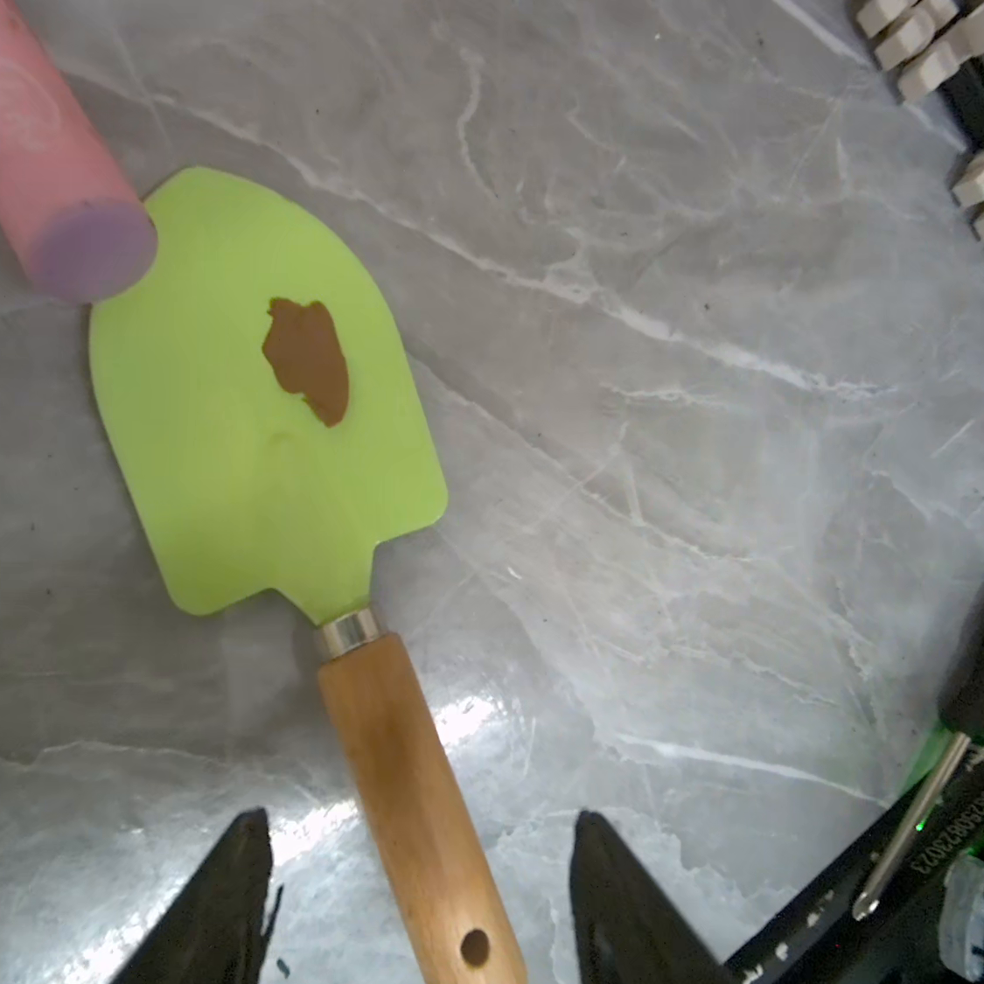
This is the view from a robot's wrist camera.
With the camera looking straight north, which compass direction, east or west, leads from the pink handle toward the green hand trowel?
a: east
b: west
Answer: a
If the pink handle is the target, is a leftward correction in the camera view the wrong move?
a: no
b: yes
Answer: a
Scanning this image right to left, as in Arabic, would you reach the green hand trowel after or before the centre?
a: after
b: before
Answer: a
